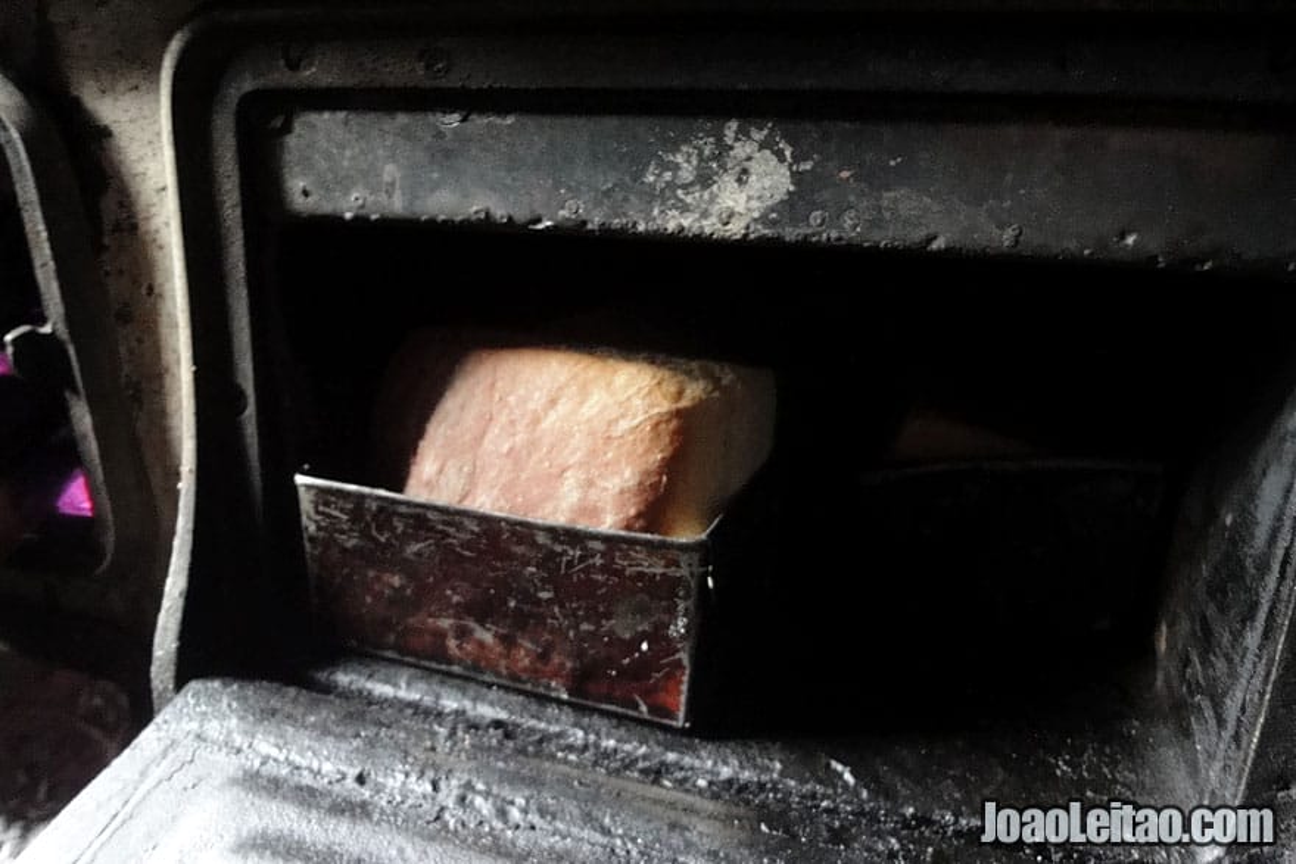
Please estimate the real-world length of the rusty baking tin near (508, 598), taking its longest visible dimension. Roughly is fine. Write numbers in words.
two hundred twenty-two millimetres
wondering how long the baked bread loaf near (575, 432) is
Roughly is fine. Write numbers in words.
two hundred thirteen millimetres
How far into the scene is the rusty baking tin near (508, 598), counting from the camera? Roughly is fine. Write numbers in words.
seven hundred seven millimetres
